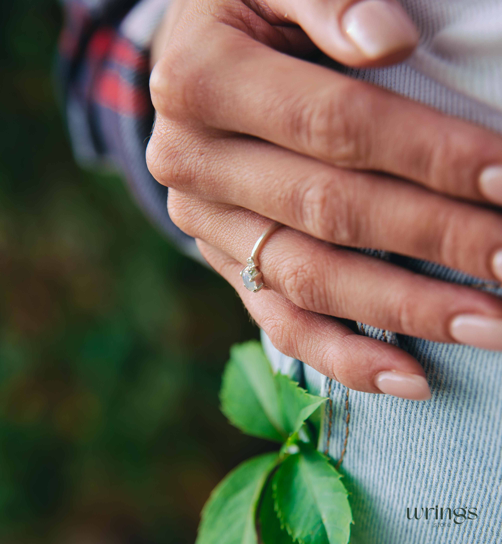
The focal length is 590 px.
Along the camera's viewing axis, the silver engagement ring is 13.8 centimeters out.
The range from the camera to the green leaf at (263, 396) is 16.8 centimeters.
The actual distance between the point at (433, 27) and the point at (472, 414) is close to 7.9 centimeters.
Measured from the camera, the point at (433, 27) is 11.7 centimeters away.
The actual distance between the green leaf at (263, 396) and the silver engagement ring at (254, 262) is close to 4.9 centimeters.
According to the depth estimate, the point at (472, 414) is 12.2 centimeters from the camera.
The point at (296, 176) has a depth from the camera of 12.3 centimeters.
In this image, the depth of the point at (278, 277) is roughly 13.4 centimeters.
